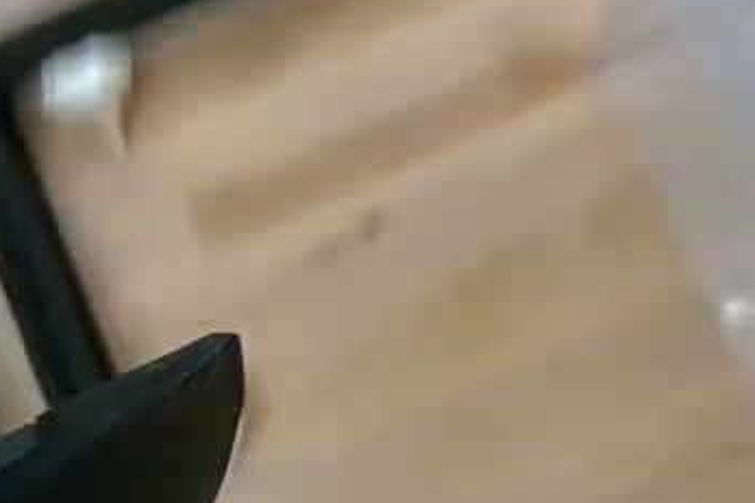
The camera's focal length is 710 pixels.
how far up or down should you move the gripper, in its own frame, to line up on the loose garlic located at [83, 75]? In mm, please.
Move 26 millimetres up.
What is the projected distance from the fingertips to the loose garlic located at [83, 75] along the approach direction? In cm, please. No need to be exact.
18 centimetres forward.
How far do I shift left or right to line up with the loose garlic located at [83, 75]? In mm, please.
Probably 151 millimetres left.
